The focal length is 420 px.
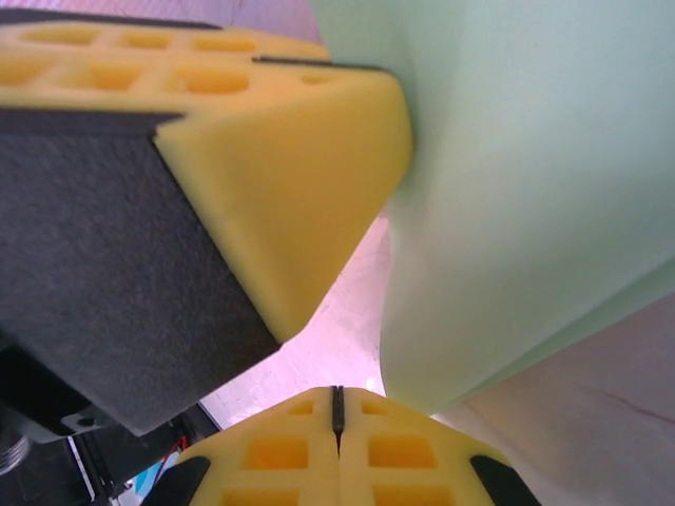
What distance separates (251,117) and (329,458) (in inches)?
1.94

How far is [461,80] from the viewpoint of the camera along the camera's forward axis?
0.200 ft

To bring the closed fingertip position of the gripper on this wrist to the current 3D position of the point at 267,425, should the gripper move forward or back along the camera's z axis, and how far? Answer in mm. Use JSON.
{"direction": "back", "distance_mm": 21}

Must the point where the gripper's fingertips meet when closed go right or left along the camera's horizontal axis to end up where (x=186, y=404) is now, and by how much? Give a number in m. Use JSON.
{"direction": "left", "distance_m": 0.025}

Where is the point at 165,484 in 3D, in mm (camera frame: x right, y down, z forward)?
(-23, 31, 56)

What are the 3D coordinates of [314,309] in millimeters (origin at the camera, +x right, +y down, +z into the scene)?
(-3, 8, 61)

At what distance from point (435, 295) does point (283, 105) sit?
0.160 ft

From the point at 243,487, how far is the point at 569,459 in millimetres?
55

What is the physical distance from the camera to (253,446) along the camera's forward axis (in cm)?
6.8

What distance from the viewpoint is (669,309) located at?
2.02 inches

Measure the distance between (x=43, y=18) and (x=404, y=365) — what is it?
0.10 m

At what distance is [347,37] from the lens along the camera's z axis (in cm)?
6.9

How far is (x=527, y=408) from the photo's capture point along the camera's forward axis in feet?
0.24

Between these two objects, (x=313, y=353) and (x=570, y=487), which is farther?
(x=313, y=353)

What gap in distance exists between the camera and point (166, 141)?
3.9cm

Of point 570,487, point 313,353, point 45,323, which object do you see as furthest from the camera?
point 313,353

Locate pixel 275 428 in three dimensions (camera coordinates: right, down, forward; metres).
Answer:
(-0.010, 0.030, 0.071)

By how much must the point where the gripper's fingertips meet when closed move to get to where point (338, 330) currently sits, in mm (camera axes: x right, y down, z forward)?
(0, -14, 22)

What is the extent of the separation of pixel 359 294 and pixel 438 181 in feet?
0.13

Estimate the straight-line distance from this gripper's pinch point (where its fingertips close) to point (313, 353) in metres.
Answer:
0.04

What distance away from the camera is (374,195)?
2.55 inches

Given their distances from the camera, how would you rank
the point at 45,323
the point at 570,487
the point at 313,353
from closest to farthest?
the point at 45,323, the point at 570,487, the point at 313,353

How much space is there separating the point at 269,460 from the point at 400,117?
0.200 ft

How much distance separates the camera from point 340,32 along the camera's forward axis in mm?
69

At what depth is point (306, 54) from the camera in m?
0.07

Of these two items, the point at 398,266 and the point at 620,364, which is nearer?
the point at 620,364
